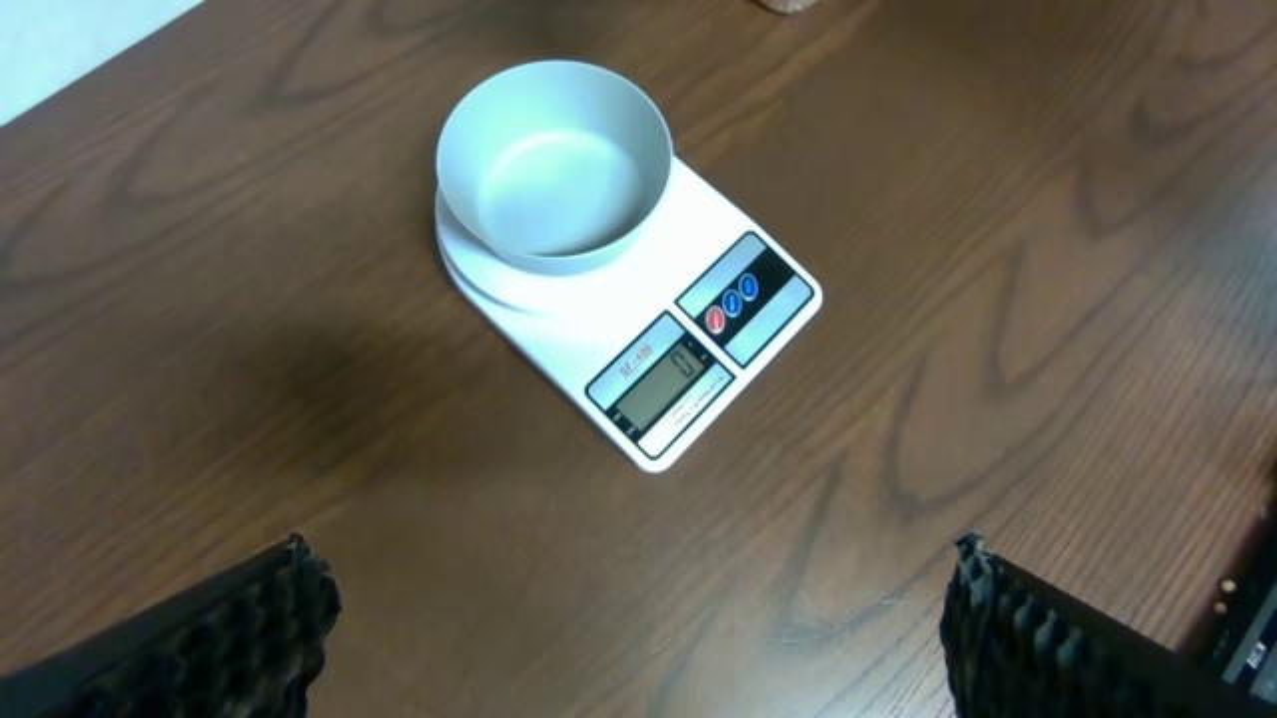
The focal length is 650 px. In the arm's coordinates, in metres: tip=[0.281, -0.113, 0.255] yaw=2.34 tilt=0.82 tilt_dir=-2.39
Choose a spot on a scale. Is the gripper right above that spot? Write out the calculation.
Scale: pixel (649, 332)
Spot straight below the gripper: (629, 598)
Offset right in the image ~ 0.009 m
Offset up in the image ~ 0.142 m
Image right, in the arm's axes = (cos(yaw), sin(yaw)) = (cos(2.34), sin(2.34)) = (-0.696, 0.718)
Image up, in the arm's axes = (-sin(yaw), cos(yaw)) = (-0.718, -0.696)
Move = offset right * image right + offset up * image up = 0.009 * (-0.696, 0.718) + 0.142 * (-0.718, -0.696) = (-0.108, -0.092) m
New position = tip + move = (0.281, -0.113) + (-0.108, -0.092) = (0.173, -0.205) m
Length of the move = sqrt((-0.108)**2 + (-0.092)**2) = 0.142 m
Lined up (within 0.02 m)? 0.142 >= 0.02, so no
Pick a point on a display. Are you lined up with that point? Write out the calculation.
Display: pixel (681, 367)
Spot straight below the gripper: (629, 598)
Offset right in the image ~ 0.026 m
Offset up in the image ~ 0.122 m
Image right, in the arm's axes = (cos(yaw), sin(yaw)) = (cos(2.34), sin(2.34)) = (-0.696, 0.718)
Image up, in the arm's axes = (-sin(yaw), cos(yaw)) = (-0.718, -0.696)
Move = offset right * image right + offset up * image up = 0.026 * (-0.696, 0.718) + 0.122 * (-0.718, -0.696) = (-0.106, -0.066) m
New position = tip + move = (0.281, -0.113) + (-0.106, -0.066) = (0.175, -0.179) m
Length of the move = sqrt((-0.106)**2 + (-0.066)**2) = 0.125 m
Lined up (within 0.02 m)? 0.125 >= 0.02, so no
